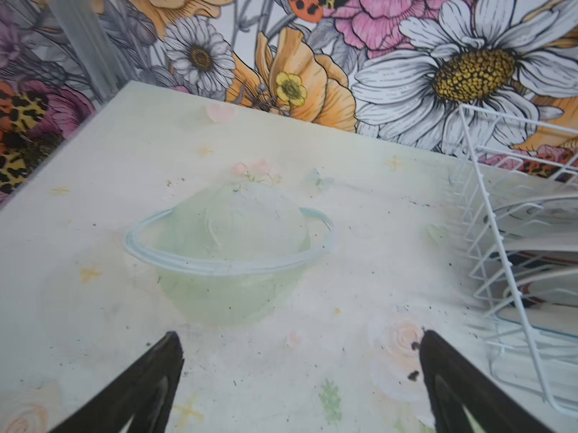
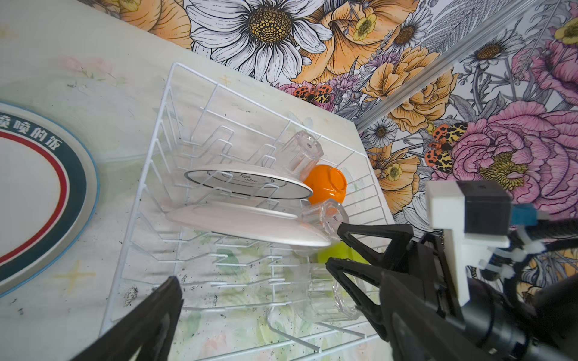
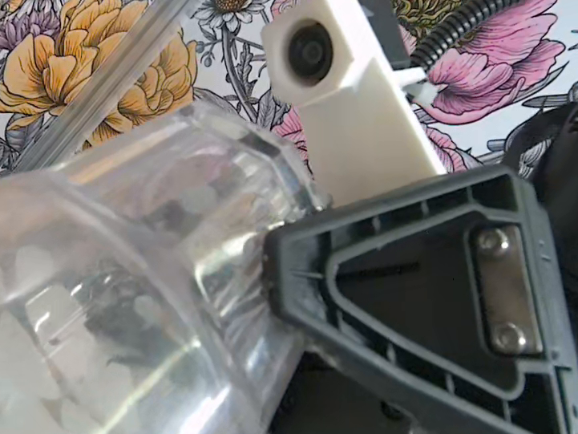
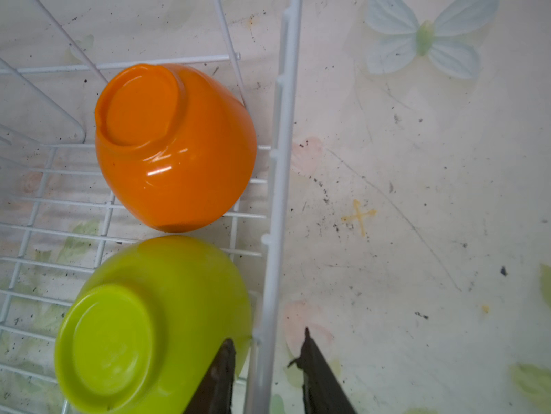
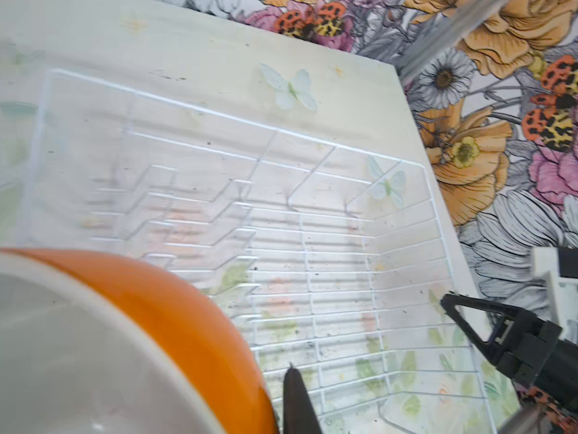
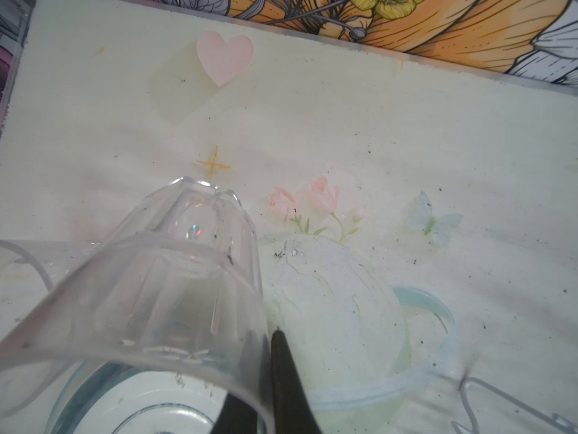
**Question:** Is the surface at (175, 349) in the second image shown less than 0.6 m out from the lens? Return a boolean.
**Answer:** true

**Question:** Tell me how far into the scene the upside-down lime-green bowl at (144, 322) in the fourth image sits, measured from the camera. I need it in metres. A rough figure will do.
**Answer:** 0.10 m

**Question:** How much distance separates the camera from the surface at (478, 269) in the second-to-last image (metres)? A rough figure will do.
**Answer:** 0.71 m

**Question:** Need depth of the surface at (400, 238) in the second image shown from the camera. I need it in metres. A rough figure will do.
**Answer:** 0.22 m

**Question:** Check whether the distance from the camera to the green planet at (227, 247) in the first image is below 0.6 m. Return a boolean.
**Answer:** true

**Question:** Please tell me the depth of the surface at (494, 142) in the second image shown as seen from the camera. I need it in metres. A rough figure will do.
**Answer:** 0.59 m

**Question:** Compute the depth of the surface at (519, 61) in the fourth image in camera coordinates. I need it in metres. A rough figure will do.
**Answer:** 0.19 m

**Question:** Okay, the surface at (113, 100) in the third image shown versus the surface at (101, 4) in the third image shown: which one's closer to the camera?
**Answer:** the surface at (101, 4) in the third image shown

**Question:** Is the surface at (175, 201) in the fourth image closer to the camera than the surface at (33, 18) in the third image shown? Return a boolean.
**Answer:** true

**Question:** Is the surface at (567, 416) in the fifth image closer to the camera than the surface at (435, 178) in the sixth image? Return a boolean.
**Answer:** false

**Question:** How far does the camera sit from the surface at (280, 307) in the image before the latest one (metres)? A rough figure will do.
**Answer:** 0.39 m

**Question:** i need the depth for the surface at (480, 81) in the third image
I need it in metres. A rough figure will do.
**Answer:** 0.69 m

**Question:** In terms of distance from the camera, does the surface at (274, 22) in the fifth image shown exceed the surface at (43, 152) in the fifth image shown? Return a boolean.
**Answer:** true

